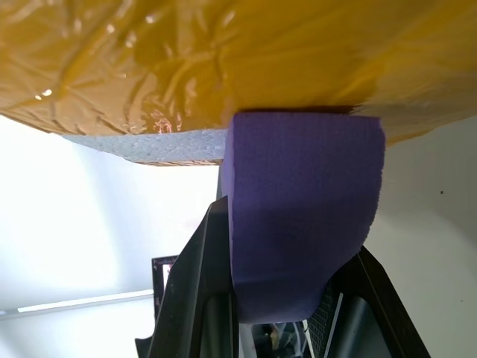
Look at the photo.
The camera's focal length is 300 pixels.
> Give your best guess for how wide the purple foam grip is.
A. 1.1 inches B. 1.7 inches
A
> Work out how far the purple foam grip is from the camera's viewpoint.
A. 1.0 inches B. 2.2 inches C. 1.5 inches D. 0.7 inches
B
